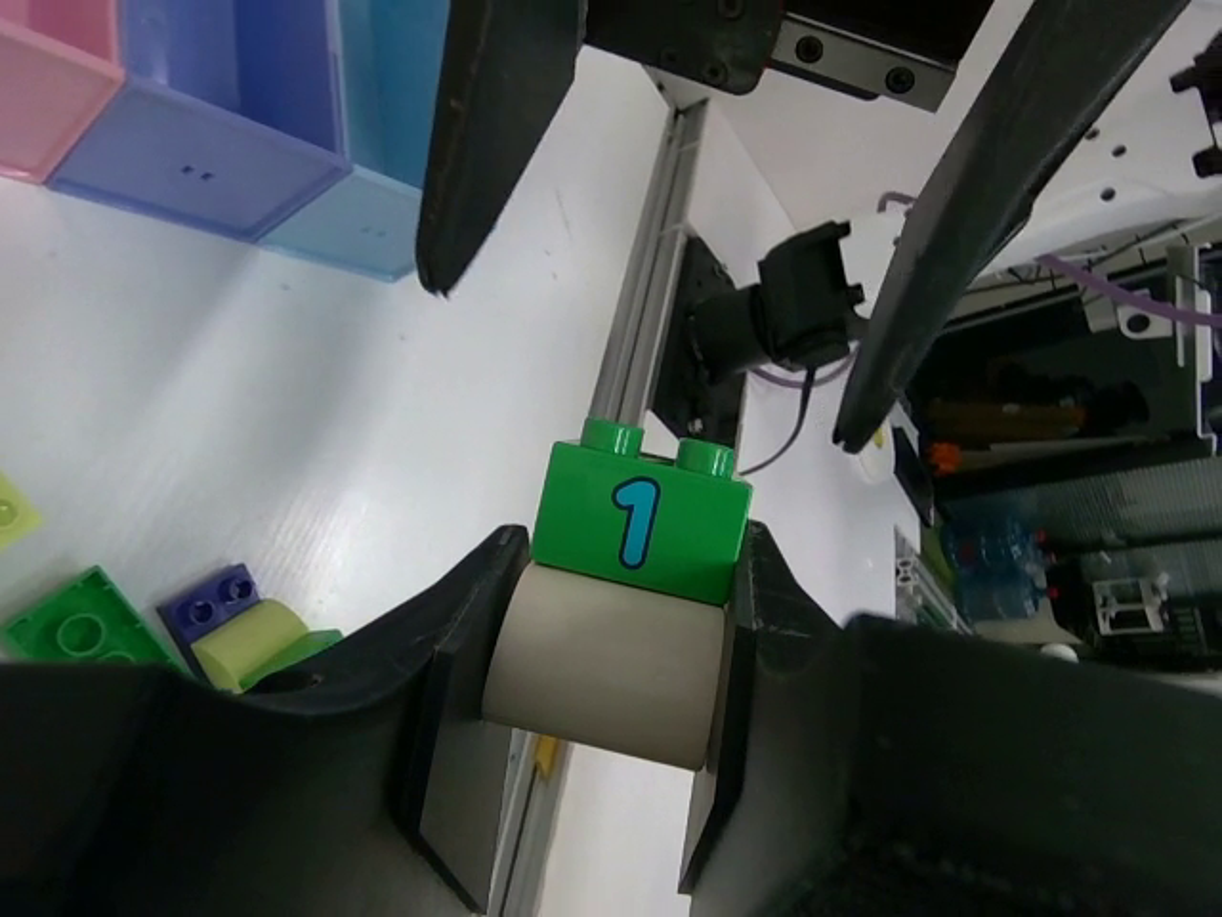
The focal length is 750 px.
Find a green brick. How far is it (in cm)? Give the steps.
Pixel: (638, 520)
Opposite edges: (545, 487), (743, 531)
Apparent size = sqrt((743 - 545)**2 + (531 - 487)**2) = 203 px
Physical size ~ 3.1 cm
Distance from the camera = focal length * physical size / apparent size = 750 * 3.1 / 203 = 11.5 cm
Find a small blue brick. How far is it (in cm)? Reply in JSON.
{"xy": [226, 593], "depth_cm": 27.2}
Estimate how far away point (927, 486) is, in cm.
107.3
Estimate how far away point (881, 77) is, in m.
0.157
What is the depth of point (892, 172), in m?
0.766
